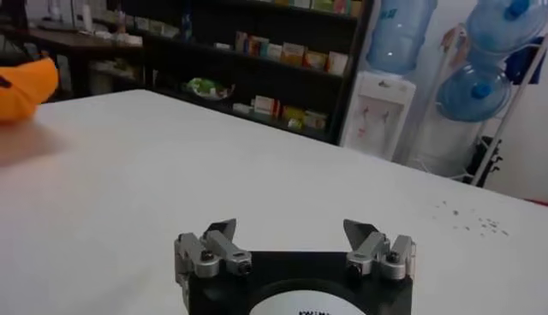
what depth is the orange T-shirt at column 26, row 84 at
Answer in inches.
It's about 15.6 inches away.
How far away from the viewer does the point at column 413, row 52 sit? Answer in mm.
The point at column 413, row 52 sits about 1423 millimetres away.
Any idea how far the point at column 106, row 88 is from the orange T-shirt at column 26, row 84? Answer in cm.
approx 261.0 centimetres
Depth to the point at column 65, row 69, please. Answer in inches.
96.9 inches from the camera.
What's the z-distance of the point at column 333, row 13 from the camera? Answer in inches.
Close to 61.2 inches.
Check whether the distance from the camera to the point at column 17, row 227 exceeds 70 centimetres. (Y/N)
N
